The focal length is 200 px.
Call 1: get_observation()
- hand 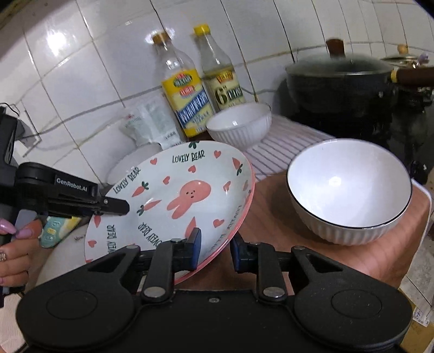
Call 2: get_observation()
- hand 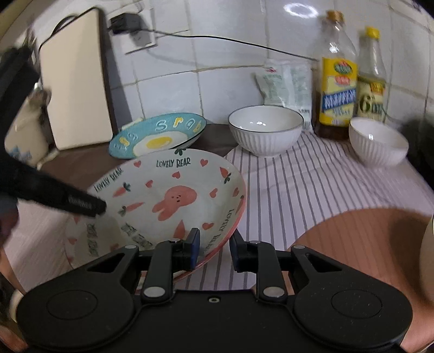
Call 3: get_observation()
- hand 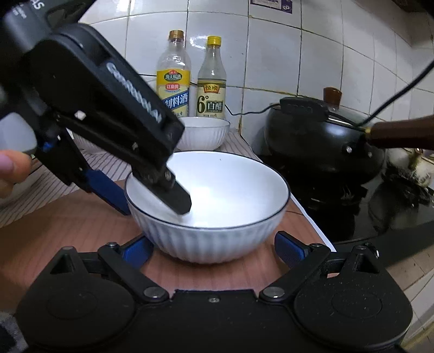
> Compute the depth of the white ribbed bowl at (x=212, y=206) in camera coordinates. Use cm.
17.8 centimeters
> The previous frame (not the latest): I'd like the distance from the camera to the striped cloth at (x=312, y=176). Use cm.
26.7 centimeters
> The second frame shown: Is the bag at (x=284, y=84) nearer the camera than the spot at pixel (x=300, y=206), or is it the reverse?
the spot at pixel (x=300, y=206)
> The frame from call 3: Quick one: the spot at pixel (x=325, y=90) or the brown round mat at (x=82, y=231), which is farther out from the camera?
the spot at pixel (x=325, y=90)
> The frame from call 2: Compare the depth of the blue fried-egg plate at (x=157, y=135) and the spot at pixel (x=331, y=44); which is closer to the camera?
the spot at pixel (x=331, y=44)
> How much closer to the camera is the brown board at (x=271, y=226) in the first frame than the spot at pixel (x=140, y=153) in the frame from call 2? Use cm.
15.5 centimeters
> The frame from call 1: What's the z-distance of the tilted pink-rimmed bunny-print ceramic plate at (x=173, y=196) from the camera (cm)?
22.1 centimeters
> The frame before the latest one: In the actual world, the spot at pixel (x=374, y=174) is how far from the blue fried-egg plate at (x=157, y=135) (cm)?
44.3 centimeters
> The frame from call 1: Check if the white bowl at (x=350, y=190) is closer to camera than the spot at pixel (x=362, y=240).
no
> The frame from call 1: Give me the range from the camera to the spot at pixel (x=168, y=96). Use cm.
37.9 centimeters
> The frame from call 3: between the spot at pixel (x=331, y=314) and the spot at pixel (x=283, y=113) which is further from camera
the spot at pixel (x=283, y=113)
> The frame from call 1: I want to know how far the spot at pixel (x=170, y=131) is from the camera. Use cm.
42.8 centimeters
